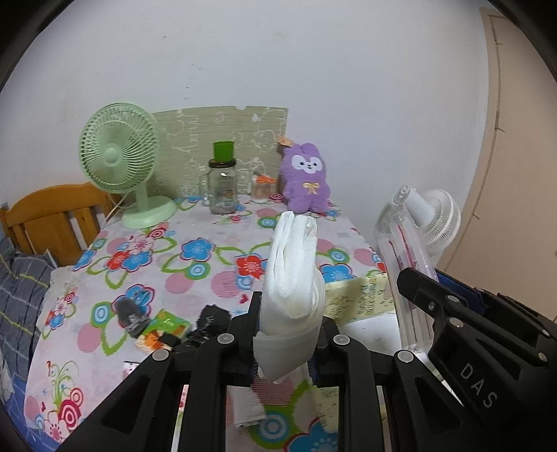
(1) Determine the vector, in cm, from the camera's origin to the purple plush, with components along x right, y down, z forward.
Solution: (6.9, -14.1, 56.2)
(2) Relative to the camera, what is the 3D location of the green fan? Give three values in cm along the axes x right, y down, z forward.
Solution: (-33.0, -20.6, 30.6)
